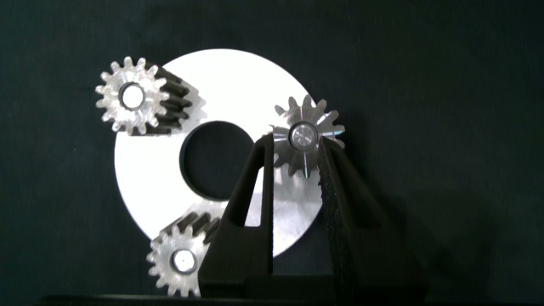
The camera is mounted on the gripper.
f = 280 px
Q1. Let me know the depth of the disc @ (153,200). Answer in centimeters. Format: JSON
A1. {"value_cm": 17.4}

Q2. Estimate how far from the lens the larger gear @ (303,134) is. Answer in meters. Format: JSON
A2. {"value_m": 0.139}

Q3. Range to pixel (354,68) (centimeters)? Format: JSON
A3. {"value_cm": 17.3}

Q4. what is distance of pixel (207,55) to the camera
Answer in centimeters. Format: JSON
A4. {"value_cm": 16.8}

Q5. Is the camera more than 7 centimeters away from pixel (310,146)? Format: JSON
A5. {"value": true}

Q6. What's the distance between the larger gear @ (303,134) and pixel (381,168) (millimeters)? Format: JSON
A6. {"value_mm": 68}

